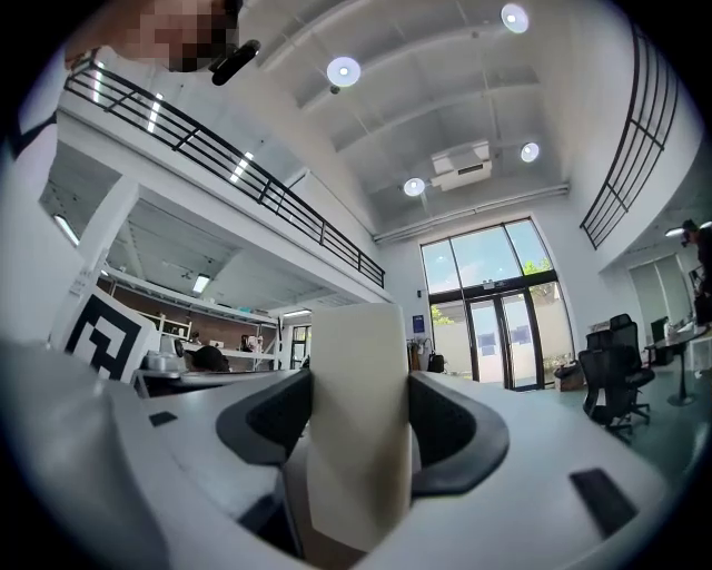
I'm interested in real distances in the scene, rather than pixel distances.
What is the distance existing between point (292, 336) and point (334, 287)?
4821mm

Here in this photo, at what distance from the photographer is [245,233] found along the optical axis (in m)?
1.737

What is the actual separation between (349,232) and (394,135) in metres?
2.881

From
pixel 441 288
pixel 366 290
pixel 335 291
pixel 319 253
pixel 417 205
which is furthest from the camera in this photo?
pixel 417 205

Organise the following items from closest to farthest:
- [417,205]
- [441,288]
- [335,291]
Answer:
[335,291]
[441,288]
[417,205]

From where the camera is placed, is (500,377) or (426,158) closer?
(500,377)

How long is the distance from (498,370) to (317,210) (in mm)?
5700

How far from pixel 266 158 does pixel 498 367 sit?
807.6cm

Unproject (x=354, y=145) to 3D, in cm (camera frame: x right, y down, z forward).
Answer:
(-14.9, -383.6, 370.1)

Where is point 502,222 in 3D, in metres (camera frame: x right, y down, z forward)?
(4.211, -1.952, 3.885)

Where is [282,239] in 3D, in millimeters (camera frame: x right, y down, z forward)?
(-1088, -673, 2170)

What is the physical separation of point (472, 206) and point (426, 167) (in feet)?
5.684

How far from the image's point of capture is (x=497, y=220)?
3.887 meters

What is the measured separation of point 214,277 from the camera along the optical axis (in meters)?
2.661

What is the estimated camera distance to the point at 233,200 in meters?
1.559

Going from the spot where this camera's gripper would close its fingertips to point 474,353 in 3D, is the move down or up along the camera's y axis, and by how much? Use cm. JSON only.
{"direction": "down", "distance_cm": 157.7}

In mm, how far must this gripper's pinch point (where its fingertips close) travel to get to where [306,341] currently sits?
6941

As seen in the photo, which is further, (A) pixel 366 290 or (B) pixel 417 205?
(B) pixel 417 205

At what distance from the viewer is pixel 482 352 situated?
11.382ft

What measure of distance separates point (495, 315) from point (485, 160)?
12.826 ft

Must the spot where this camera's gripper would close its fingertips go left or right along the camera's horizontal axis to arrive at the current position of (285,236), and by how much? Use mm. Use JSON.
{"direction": "left", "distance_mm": 1039}

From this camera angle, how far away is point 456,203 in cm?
434.8

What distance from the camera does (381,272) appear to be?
5188mm

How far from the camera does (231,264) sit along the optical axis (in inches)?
98.73

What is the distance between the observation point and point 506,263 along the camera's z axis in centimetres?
365.9

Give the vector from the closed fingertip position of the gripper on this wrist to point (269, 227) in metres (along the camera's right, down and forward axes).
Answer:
(-1.189, -0.855, 1.892)
